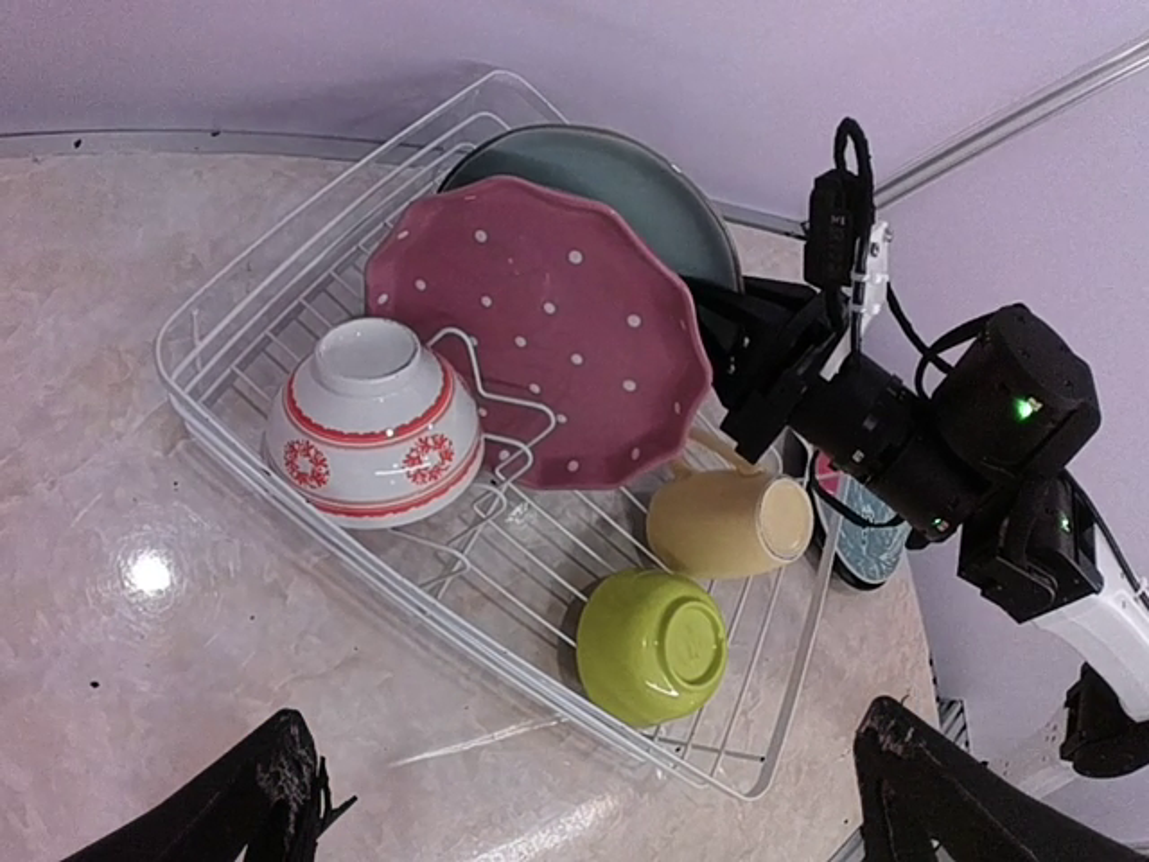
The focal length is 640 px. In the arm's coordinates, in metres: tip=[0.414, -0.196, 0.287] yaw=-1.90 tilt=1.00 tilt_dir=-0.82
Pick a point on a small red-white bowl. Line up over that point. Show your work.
Small red-white bowl: pixel (372, 431)
Where the gripper would land: (283, 685)
Error right in the picture ~ 0.009 m
Error up in the picture ~ 0.112 m
Picture right, in the arm's axes = (cos(yaw), sin(yaw)) = (cos(-1.90), sin(-1.90)) = (-0.323, -0.946)
Picture up, in the arm's axes = (-sin(yaw), cos(yaw)) = (0.946, -0.323)
Move = error right * picture right + error up * picture up = 0.009 * (-0.323, -0.946) + 0.112 * (0.946, -0.323) = (0.103, -0.045) m
Target = tip + move = (0.414, -0.196) + (0.103, -0.045) = (0.517, -0.241) m
Length of the move = sqrt(0.103**2 + (-0.045)**2) = 0.112 m
Lined up to begin with (within 0.02 m)? 0.112 >= 0.02, so no
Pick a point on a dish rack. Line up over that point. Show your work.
Dish rack: pixel (492, 573)
Where the gripper would land: (283, 685)
Error right in the picture ~ 0.129 m
Error up in the picture ~ 0.079 m
Picture right, in the arm's axes = (cos(yaw), sin(yaw)) = (cos(-1.90), sin(-1.90)) = (-0.323, -0.946)
Picture up, in the arm's axes = (-sin(yaw), cos(yaw)) = (0.946, -0.323)
Move = error right * picture right + error up * picture up = 0.129 * (-0.323, -0.946) + 0.079 * (0.946, -0.323) = (0.033, -0.148) m
Target = tip + move = (0.414, -0.196) + (0.033, -0.148) = (0.447, -0.344) m
Length of the move = sqrt(0.033**2 + (-0.148)**2) = 0.152 m
Lined up to begin with (within 0.02 m)? 0.152 >= 0.02, so no
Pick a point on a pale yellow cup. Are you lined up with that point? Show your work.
Pale yellow cup: pixel (740, 521)
Where the gripper would land: (283, 685)
Error right in the picture ~ 0.247 m
Error up in the picture ~ 0.105 m
Picture right, in the arm's axes = (cos(yaw), sin(yaw)) = (cos(-1.90), sin(-1.90)) = (-0.323, -0.946)
Picture up, in the arm's axes = (-sin(yaw), cos(yaw)) = (0.946, -0.323)
Move = error right * picture right + error up * picture up = 0.247 * (-0.323, -0.946) + 0.105 * (0.946, -0.323) = (0.020, -0.268) m
Target = tip + move = (0.414, -0.196) + (0.020, -0.268) = (0.434, -0.464) m
Length of the move = sqrt(0.020**2 + (-0.268)**2) = 0.269 m
Lined up (within 0.02 m)? 0.269 >= 0.02, so no
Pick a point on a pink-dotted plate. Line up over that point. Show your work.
Pink-dotted plate: pixel (580, 322)
Where the gripper would land: (283, 685)
Error right in the picture ~ 0.103 m
Error up in the picture ~ 0.185 m
Picture right, in the arm's axes = (cos(yaw), sin(yaw)) = (cos(-1.90), sin(-1.90)) = (-0.323, -0.946)
Picture up, in the arm's axes = (-sin(yaw), cos(yaw)) = (0.946, -0.323)
Move = error right * picture right + error up * picture up = 0.103 * (-0.323, -0.946) + 0.185 * (0.946, -0.323) = (0.142, -0.157) m
Target = tip + move = (0.414, -0.196) + (0.142, -0.157) = (0.556, -0.353) m
Length of the move = sqrt(0.142**2 + (-0.157)**2) = 0.212 m
Lined up to begin with (within 0.02 m)? 0.212 >= 0.02, so no
